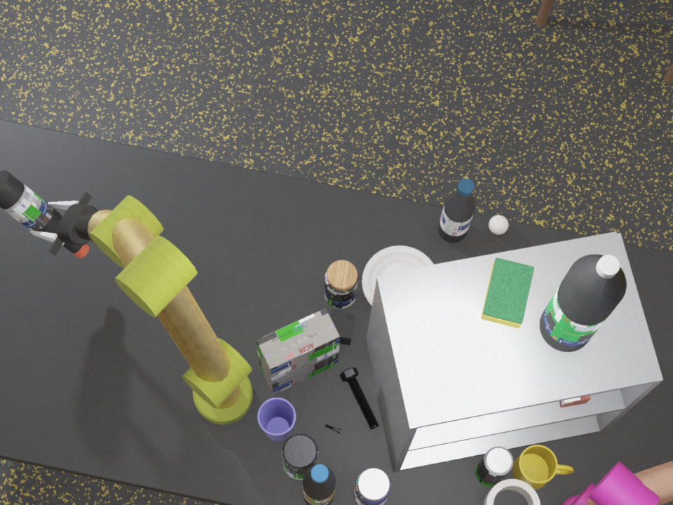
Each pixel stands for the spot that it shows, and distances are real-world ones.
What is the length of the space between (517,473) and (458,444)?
12.4cm

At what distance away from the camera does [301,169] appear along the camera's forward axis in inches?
128.62

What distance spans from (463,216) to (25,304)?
88.3 cm

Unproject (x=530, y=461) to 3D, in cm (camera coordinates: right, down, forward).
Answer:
(37.2, 40.0, 239.6)

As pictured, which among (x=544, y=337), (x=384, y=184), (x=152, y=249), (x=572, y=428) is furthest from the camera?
(x=384, y=184)

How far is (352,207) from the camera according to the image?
256.6cm

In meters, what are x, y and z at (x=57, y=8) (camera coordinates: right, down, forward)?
(-0.761, -0.667, 3.410)

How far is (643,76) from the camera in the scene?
3.38 meters

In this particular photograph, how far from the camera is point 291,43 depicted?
3.39 meters

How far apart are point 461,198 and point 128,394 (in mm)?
747

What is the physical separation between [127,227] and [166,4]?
1492 mm

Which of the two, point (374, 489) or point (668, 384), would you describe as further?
point (668, 384)

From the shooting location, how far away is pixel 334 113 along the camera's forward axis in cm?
332.3

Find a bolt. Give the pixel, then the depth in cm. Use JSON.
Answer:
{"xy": [359, 395], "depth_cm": 241.2}

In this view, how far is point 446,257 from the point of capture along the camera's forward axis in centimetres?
253.4

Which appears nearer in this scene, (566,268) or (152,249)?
(152,249)

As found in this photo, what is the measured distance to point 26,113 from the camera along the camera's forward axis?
3303 mm

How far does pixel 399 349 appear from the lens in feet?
6.68

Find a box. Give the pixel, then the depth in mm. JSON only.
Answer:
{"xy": [298, 351], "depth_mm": 2253}
